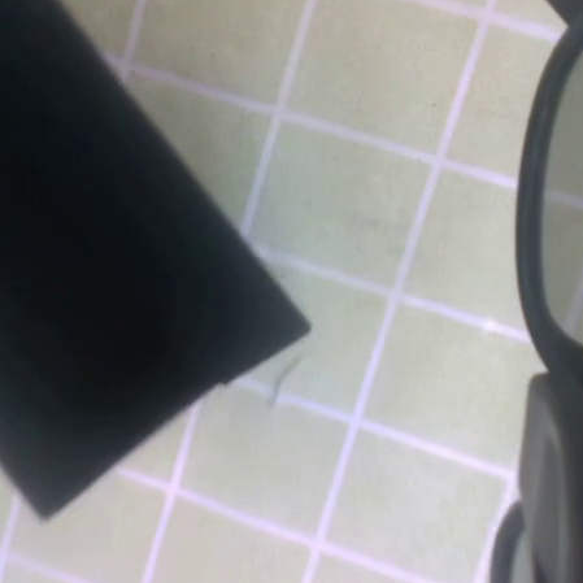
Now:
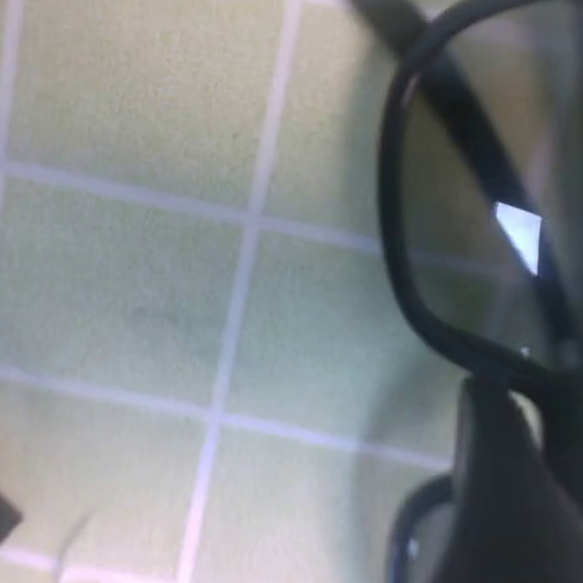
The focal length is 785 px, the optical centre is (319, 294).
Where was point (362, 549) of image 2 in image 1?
[486, 401]
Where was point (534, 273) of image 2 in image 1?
moved
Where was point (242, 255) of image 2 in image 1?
[428, 184]
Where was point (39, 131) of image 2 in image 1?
[308, 93]
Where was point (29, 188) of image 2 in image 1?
[295, 130]
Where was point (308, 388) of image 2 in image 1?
[461, 280]
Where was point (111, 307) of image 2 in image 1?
[335, 212]
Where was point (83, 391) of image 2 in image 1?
[308, 269]
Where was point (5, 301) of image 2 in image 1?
[267, 203]
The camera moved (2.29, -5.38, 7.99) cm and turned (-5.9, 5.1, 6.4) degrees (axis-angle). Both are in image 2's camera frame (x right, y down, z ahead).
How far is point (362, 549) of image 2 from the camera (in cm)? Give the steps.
In image 1: (486, 401)
Lens distortion: small
With the camera's turn undone = (486, 401) rotated by (5.9, -5.1, -6.4) degrees = (419, 304)
Disparity in y = 304 - 549 = -245 px
Pixels from centre = 304 - 294 = 10 px
Depth = (focal length * move down - pixels from centre * move ahead) / disparity = (785 * (-5.38) - 10 * 7.99) / (-245) = (-4223.3 - 79.9) / (-245) = -4303.2 / (-245) = 17.6 cm
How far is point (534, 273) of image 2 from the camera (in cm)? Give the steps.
In image 1: it moved, so can't triangulate
Depth ≈ 15.4 cm
